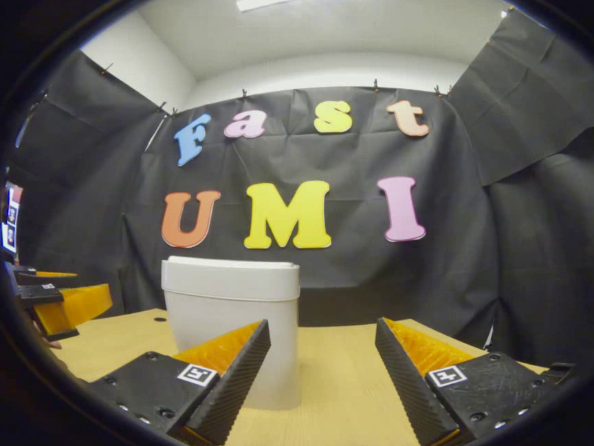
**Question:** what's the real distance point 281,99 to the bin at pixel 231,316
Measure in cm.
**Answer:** 126.9 centimetres

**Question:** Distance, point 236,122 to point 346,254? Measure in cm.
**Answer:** 98.9 centimetres

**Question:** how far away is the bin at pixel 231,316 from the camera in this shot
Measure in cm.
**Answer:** 24.8 centimetres

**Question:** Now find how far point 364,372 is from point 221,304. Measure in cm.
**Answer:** 39.0 centimetres

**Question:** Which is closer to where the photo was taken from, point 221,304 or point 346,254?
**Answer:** point 221,304

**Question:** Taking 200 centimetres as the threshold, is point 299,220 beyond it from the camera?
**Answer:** no

